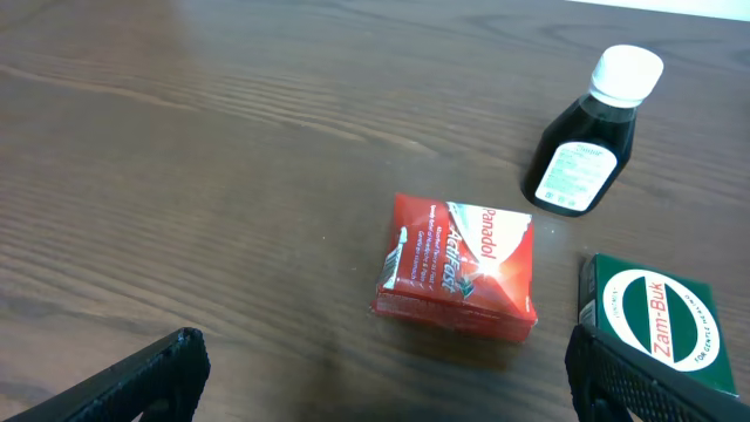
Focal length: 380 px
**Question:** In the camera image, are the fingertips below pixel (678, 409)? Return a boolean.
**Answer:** False.

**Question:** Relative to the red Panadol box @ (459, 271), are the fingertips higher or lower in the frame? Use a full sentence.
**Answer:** The fingertips are lower in the frame.

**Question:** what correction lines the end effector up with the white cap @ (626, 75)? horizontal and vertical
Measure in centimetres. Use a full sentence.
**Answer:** Centering the claw on the white cap @ (626, 75) means moving it 13 cm right and 5 cm up.

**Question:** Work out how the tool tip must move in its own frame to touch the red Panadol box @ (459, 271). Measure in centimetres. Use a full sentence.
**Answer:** The TCP reaches the red Panadol box @ (459, 271) after a tool-frame translation of 4 cm right, 5 cm down and 10 cm forward.

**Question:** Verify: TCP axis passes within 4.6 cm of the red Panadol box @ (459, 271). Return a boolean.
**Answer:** false

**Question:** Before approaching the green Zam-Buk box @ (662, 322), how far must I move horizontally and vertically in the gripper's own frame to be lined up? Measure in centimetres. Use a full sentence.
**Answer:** Aligning the claw with the green Zam-Buk box @ (662, 322) in gripper coordinates takes 15 cm right and 7 cm down.

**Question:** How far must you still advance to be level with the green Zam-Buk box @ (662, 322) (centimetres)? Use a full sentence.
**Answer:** The axial distance from the jaws to the green Zam-Buk box @ (662, 322) is 8 cm.

